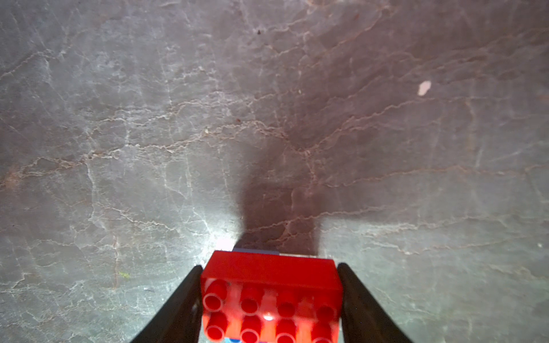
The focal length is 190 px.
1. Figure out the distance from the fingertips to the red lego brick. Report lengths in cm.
approximately 1.3cm
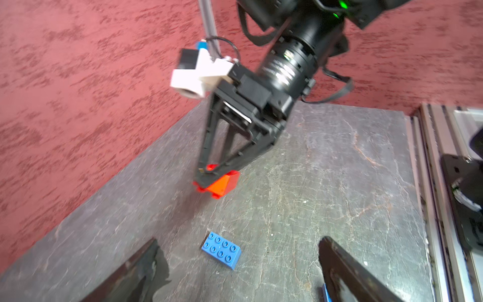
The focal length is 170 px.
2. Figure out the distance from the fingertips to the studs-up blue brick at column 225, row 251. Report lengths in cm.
approximately 22.9cm
